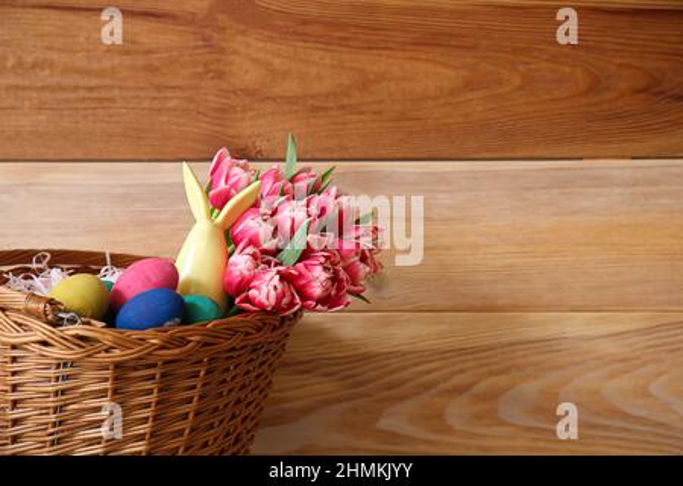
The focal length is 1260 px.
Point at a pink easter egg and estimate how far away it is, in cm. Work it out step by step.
Location: (143, 280)
Edges: (110, 295), (175, 266)
Span in pixels = √((175 - 110)² + (295 - 266)²) = 71 px
Physical span ≈ 6.1 cm
Depth = focal length · physical span / span in pixels = 1260 · 6.1 / 71 = 108.3 cm
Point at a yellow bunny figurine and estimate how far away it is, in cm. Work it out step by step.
Location: (208, 240)
Edges: (193, 172), (199, 293)
Span in pixels = √((199 - 193)² + (293 - 172)²) = 121 px
Physical span ≈ 10.7 cm
Depth = focal length · physical span / span in pixels = 1260 · 10.7 / 121 = 111.4 cm
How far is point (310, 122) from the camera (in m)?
1.384
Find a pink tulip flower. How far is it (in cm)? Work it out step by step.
Location: (270, 292)
Edges: (236, 299), (293, 287)
Span in pixels = √((293 - 236)² + (299 - 287)²) = 58 px
Physical span ≈ 4.9 cm
Depth = focal length · physical span / span in pixels = 1260 · 4.9 / 58 = 106.4 cm
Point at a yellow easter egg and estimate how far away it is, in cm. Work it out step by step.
Location: (82, 295)
Edges: (55, 286), (108, 304)
Span in pixels = √((108 - 55)² + (304 - 286)²) = 56 px
Physical span ≈ 4.7 cm
Depth = focal length · physical span / span in pixels = 1260 · 4.7 / 56 = 105.8 cm
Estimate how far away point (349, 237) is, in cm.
111.9
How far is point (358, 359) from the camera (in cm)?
139.1
